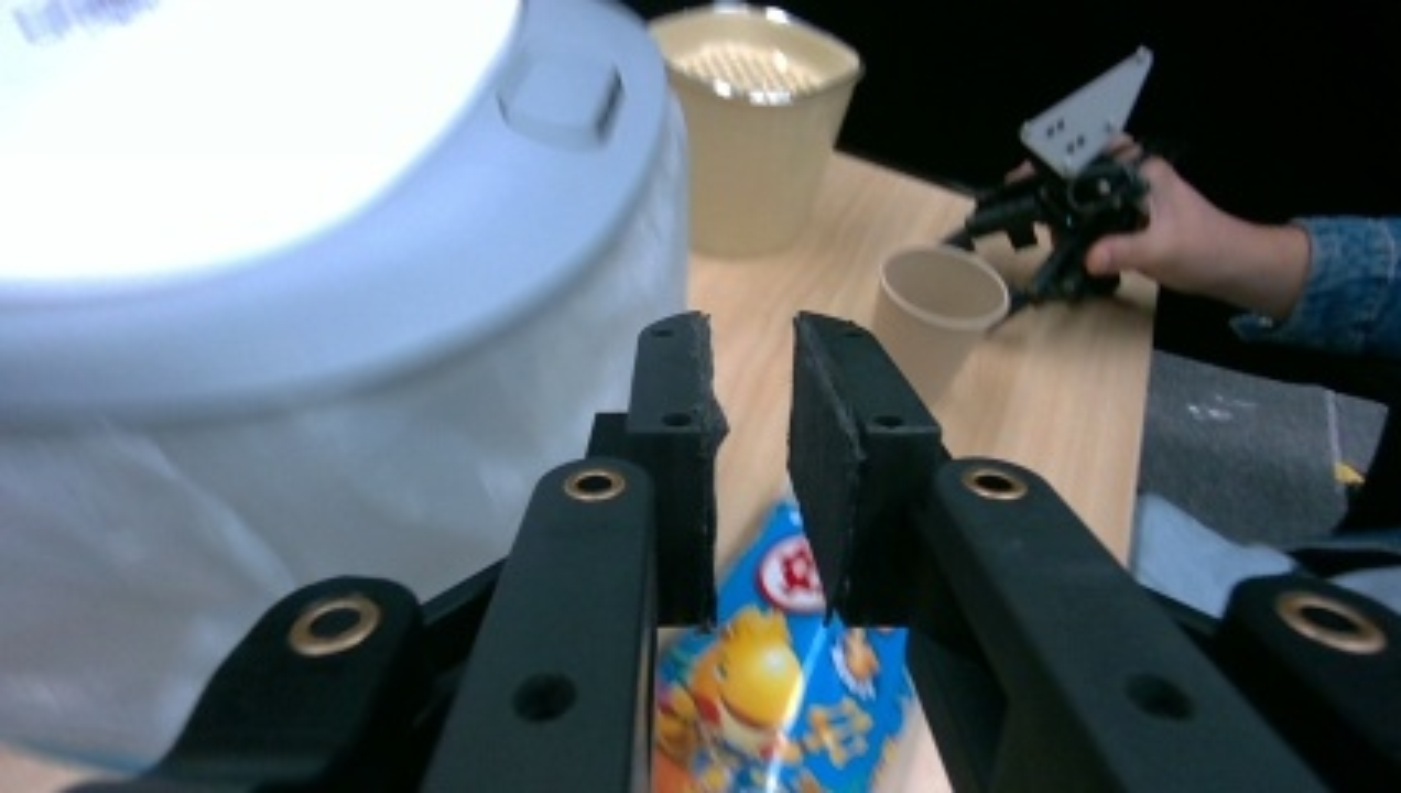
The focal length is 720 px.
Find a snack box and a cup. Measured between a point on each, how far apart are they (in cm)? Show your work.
Snack box: at (784, 695), depth ≈ 26.0 cm
Cup: at (936, 322), depth ≈ 38.6 cm
Gap in the image plane ≈ 17.8 cm
Depth gap = 38.6 - 26.0 = 12.6 cm
Total distance = √(gap in the image plane² + depth gap²) = √(17.8² + 12.6²) = 21.8 cm
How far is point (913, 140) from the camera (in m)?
0.990
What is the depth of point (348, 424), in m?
0.103
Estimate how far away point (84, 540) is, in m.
0.102
